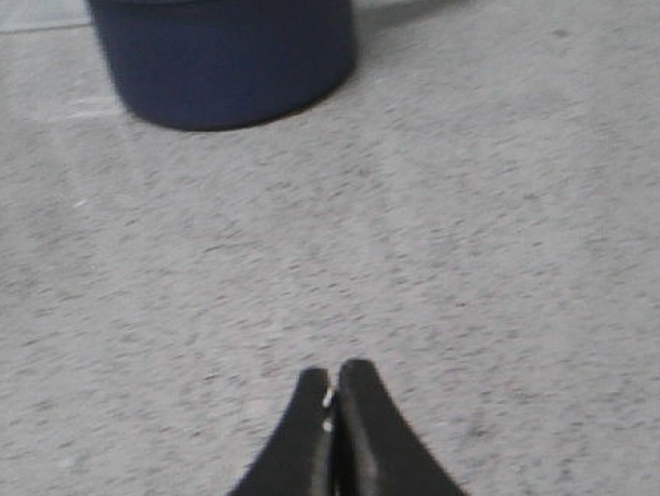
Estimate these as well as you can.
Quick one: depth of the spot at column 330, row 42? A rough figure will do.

Somewhere near 43 centimetres.

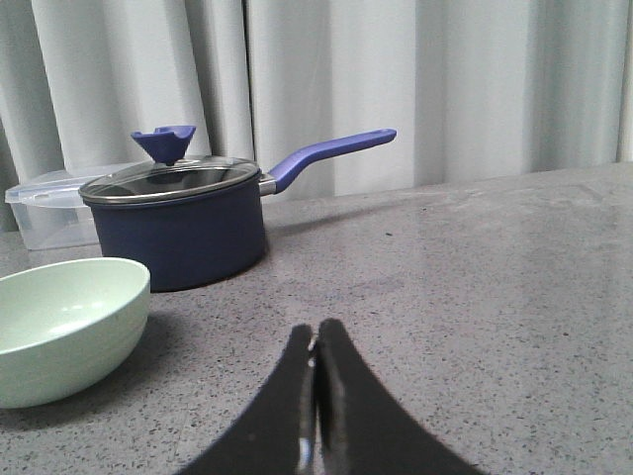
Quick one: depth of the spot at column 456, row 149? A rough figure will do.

Somewhere near 73 centimetres.

